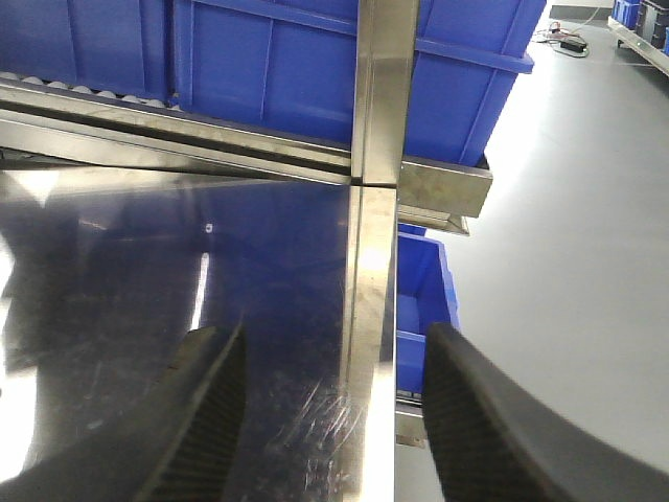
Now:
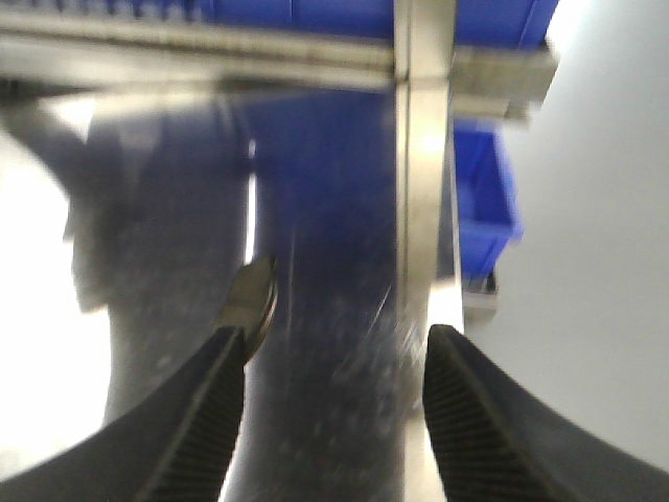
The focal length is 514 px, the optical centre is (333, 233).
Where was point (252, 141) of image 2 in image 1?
[211, 223]
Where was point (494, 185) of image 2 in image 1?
[442, 293]
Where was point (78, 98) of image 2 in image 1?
[45, 171]
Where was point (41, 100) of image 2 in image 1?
[6, 173]
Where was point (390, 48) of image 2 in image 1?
[347, 154]
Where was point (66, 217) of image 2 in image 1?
[14, 278]
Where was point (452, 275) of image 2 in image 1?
[390, 361]
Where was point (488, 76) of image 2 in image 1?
[434, 187]
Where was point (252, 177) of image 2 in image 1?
[206, 255]
